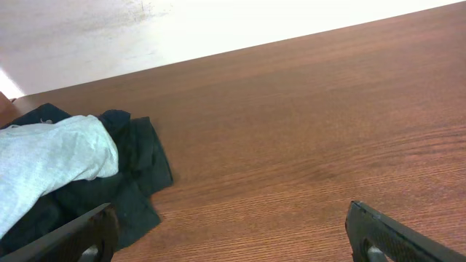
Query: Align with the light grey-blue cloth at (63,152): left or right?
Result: Easy: left.
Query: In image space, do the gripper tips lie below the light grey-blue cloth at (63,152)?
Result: Yes.
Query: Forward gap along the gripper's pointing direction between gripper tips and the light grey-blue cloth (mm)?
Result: Approximately 160 mm.
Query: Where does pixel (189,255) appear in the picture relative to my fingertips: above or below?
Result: Pixel (189,255) appears below the fingertips in the picture.
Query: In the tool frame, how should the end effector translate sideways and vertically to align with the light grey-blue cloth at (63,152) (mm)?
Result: It's 195 mm to the left and 68 mm down in the gripper's frame.
